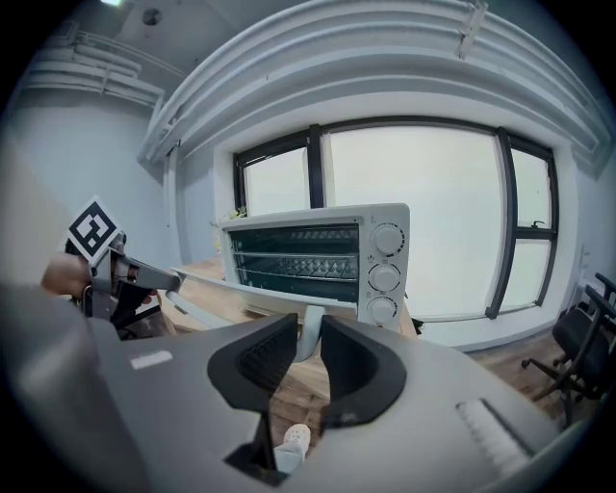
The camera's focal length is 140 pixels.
Q1. What's the range from the camera to pixel column 372, row 277? Answer in a sentence.
A1. In this image, the depth of pixel column 372, row 277 is roughly 229 millimeters.

Q2. From where the camera sits, does pixel column 183, row 253 lie nearer than pixel column 420, row 188?
A2. No

Q3. What's the distance from my viewpoint to pixel column 348, row 198? Answer in a sentence.
A3. Seen from the camera, pixel column 348, row 198 lies at a depth of 1119 millimeters.

Q4. What's the depth to pixel column 396, row 289? Answer in a sentence.
A4. From the viewpoint of this photo, pixel column 396, row 289 is 216 millimeters away.

Q5. How far is pixel column 315, row 225 from where the picture was taken? Answer in a sentence.
A5. Pixel column 315, row 225 sits 267 millimeters from the camera.

